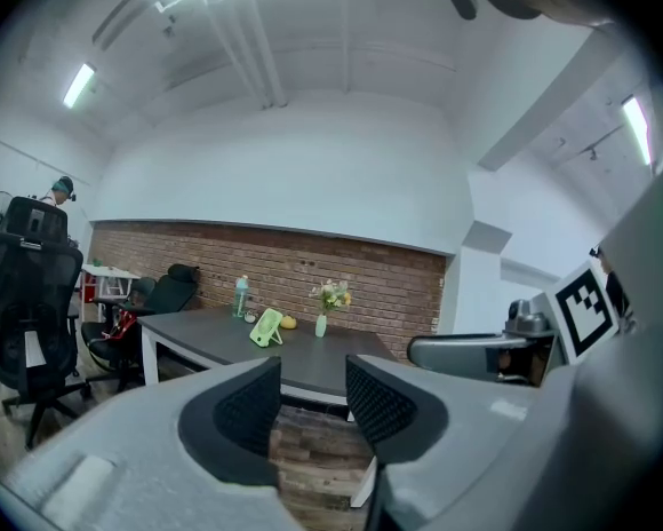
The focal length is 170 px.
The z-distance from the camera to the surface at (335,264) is 4.4 ft.
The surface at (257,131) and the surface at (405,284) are 6.4 ft apart.
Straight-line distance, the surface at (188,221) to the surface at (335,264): 4.9 ft.
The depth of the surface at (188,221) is 4.4 ft.
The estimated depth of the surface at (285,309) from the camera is 4.3 ft.
